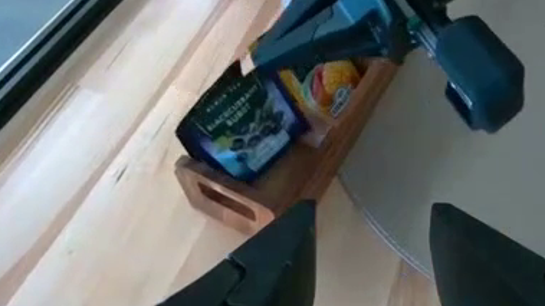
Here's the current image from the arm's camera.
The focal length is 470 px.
- How far does the brown wooden tea box at 298,175 sit from the point at 518,262? Roughly is fine. Tell me briefly.
- About 23 cm.
- How far does the point at 134,112 sit from the point at 409,23? Roughly is fine. Tell me briefly.
- About 25 cm.
- How far does the point at 33,9 sit from the point at 411,28? Roughly is fine. Tell me briefly.
- About 185 cm.
- How far does the point at 476,61 sit from the point at 475,138? Roughly is fine. Tell me briefly.
- About 19 cm.
- I want to know how far the point at 409,23 is from the camera. Roughly is fine. Tell me briefly.
- It's 22 cm away.
